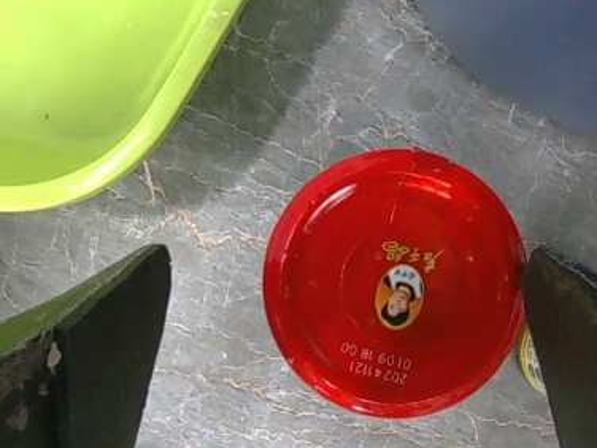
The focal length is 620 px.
Depth estimate for pixel (466,409), please.
a. 6.1 inches
b. 11.2 inches
=> b. 11.2 inches
What is the depth value of pixel (486,57)?
a. 9.3 inches
b. 4.3 inches
c. 20.3 inches
d. 2.0 inches
=> a. 9.3 inches
Looking at this photo, what's the depth of pixel (110,208)?
a. 23.4 inches
b. 11.4 inches
=> b. 11.4 inches
As seen in the photo, which lies farther from the camera: pixel (99,402) or pixel (489,447)?
a. pixel (489,447)
b. pixel (99,402)
=> a. pixel (489,447)
Find the distance between pixel (116,46) and the camera.
a. 7.3 inches
b. 3.0 inches
c. 4.7 inches
d. 11.3 inches
=> d. 11.3 inches
Pixel (532,321) is how far from the camera?
a. 2.6 inches
b. 5.5 inches
=> b. 5.5 inches
